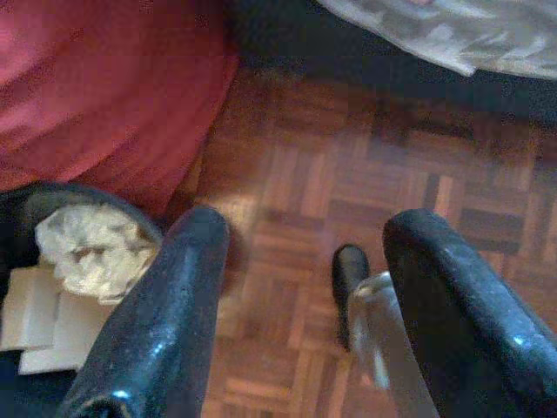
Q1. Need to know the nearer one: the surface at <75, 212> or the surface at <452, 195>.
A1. The surface at <75, 212>.

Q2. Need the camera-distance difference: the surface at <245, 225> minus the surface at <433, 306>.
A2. 24 inches.

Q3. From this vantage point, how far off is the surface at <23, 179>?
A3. 13 inches.

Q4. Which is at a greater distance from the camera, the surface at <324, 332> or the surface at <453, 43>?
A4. The surface at <324, 332>.

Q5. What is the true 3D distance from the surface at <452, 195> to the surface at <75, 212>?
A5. 25 inches.

